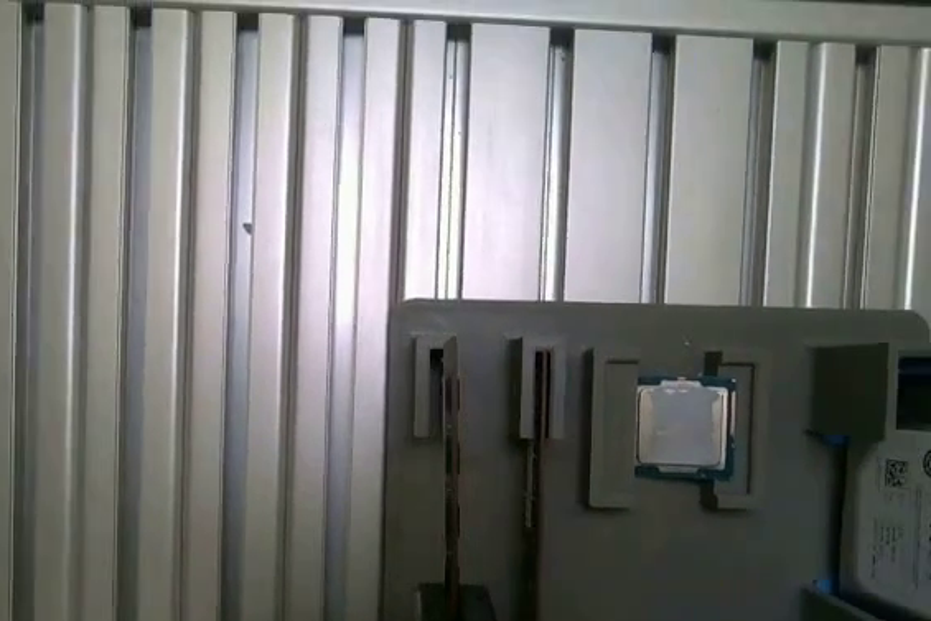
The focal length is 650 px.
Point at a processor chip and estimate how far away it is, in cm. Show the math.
Location: (684, 412)
Endpoints: (685, 379), (685, 478)
Span in the image = 478 - 379 = 99 px
Physical span ≈ 3.6 cm
Depth = focal length * physical span / span in the image = 650 * 3.6 / 99 = 23.6 cm
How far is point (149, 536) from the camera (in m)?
0.25
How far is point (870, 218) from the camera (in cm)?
25.0
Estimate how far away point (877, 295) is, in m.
0.25
